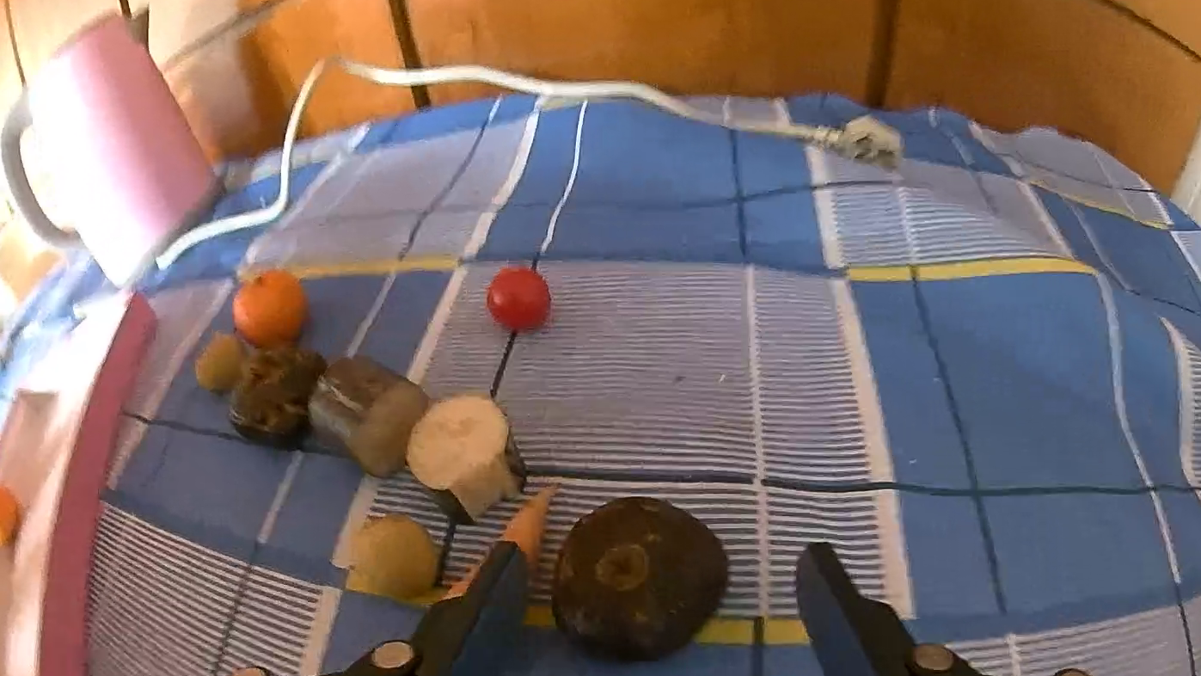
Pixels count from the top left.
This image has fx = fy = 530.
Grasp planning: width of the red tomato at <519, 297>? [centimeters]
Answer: Approximately 2.7 centimeters.
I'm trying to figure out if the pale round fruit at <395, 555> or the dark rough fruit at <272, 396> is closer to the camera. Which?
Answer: Looks like the pale round fruit.
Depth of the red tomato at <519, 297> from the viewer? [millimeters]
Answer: It's 199 millimeters away.
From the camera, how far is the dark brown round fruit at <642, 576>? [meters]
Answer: I'd say 0.123 meters.
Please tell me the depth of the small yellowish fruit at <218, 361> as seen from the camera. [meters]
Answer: Maybe 0.183 meters.
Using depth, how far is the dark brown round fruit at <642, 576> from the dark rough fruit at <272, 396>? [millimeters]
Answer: They're about 158 millimeters apart.
